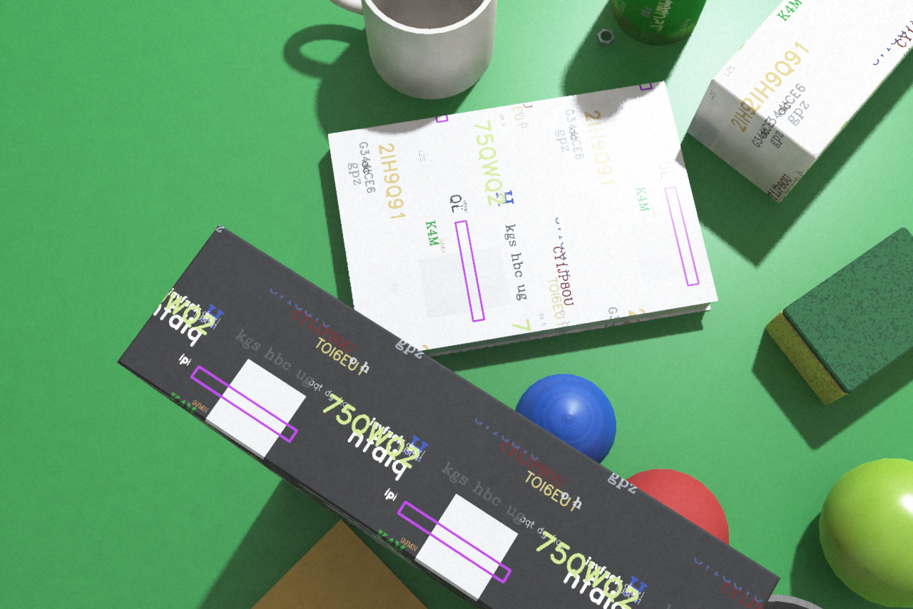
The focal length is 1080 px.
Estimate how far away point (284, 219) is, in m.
0.656
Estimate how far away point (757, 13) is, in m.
0.693
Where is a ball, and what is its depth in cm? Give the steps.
Location: (572, 413)
Edge pixels: (533, 383), (615, 435)
Apparent span = sqrt((615 - 533)^2 + (435 - 383)^2) = 97 px
Actual span ≈ 5.2 cm
Distance = focal length * actual span / apparent span = 1080 * 5.2 / 97 = 57.9 cm
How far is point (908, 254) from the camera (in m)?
0.606
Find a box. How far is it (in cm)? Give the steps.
Location: (419, 450)
Edge pixels: (396, 554), (495, 398)
Apparent span = sqrt((495 - 396)^2 + (554 - 398)^2) = 185 px
Actual span ≈ 5.2 cm
Distance = focal length * actual span / apparent span = 1080 * 5.2 / 185 = 30.4 cm
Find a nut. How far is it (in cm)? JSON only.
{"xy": [605, 42], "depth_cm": 68.2}
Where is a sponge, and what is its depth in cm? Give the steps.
Location: (852, 320)
Edge pixels: (833, 274), (894, 360)
Apparent span = sqrt((894 - 833)^2 + (360 - 274)^2) = 105 px
Actual span ≈ 5.7 cm
Distance = focal length * actual span / apparent span = 1080 * 5.7 / 105 = 58.6 cm
